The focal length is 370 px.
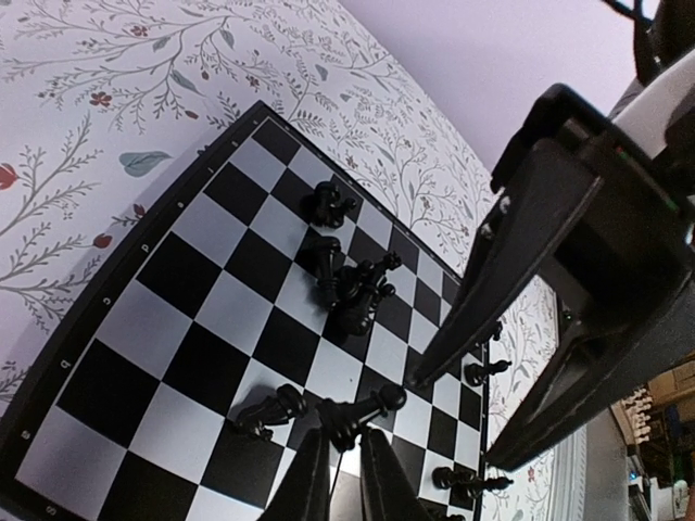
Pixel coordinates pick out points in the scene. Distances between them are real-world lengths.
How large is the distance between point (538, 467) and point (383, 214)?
1.051 feet

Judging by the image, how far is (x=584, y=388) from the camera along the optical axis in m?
0.081

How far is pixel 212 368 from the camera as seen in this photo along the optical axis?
0.484 ft

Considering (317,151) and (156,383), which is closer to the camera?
(156,383)

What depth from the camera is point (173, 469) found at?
0.116 metres

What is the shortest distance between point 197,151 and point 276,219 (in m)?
0.070

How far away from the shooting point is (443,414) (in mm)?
232

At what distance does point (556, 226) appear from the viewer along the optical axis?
8.8cm

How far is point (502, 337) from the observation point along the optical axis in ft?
1.245

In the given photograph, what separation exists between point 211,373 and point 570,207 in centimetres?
14.7

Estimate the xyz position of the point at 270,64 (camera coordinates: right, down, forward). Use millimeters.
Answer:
(-70, -181, 316)

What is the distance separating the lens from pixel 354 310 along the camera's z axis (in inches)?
7.83

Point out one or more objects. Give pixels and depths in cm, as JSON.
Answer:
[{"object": "board", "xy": [163, 326], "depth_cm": 14.1}]

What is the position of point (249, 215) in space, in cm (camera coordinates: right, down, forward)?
(-5.2, -2.2, 19.9)

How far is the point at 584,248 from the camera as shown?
10.8cm

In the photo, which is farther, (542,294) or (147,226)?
(542,294)

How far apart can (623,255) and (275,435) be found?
0.507ft

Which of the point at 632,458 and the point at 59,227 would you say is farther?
the point at 632,458
